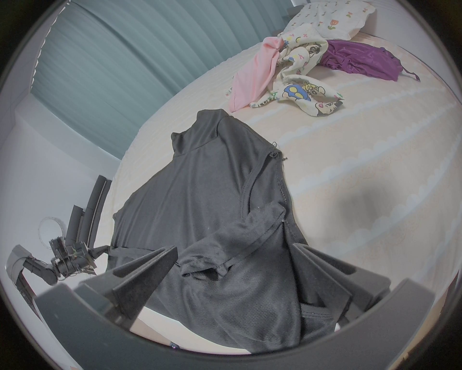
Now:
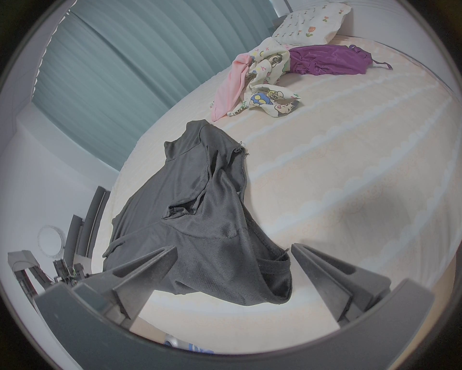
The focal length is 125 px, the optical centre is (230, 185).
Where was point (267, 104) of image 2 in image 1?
[305, 100]
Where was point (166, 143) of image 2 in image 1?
[173, 134]
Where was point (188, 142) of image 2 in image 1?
[201, 135]
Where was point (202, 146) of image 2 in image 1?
[220, 143]
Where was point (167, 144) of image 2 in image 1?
[175, 136]
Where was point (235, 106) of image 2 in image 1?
[261, 96]
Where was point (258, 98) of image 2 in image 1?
[294, 91]
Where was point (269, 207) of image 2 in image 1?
[316, 233]
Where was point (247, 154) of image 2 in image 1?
[284, 159]
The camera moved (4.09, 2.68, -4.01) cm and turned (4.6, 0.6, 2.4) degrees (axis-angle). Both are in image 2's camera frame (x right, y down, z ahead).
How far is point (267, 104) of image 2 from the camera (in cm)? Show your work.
In image 1: (305, 100)
Lens distortion: too large to triangulate
Estimated depth ≈ 20.1 cm
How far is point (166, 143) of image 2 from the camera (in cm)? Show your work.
In image 1: (173, 134)
Lens distortion: too large to triangulate
Estimated depth ≈ 36.6 cm
